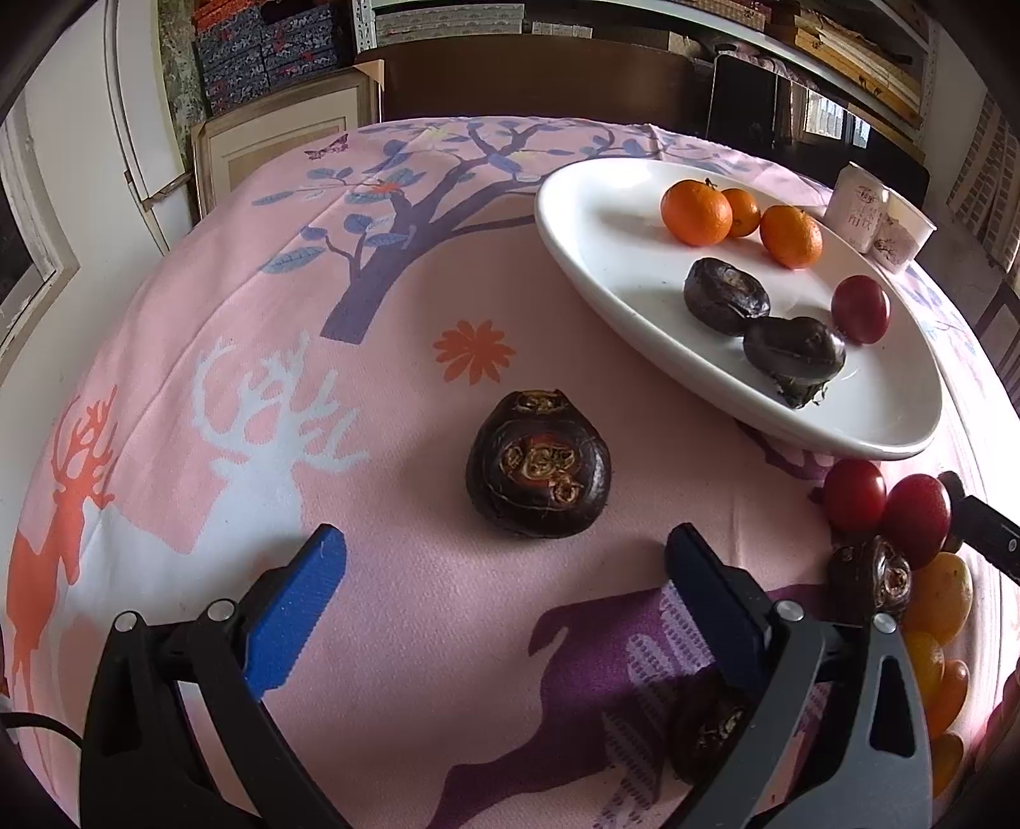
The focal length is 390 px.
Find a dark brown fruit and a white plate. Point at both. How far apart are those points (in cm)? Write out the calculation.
Dark brown fruit: pixel (540, 473), depth ≈ 10.6 cm
White plate: pixel (597, 211), depth ≈ 20.6 cm
Gap in the image plane ≈ 14.6 cm
Depth gap = 20.6 - 10.6 = 10.0 cm
Distance = √(gap in the image plane² + depth gap²) = √(14.6² + 10.0²) = 17.7 cm
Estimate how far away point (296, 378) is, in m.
0.15
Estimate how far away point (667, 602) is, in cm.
10.2
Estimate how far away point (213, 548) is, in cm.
10.5
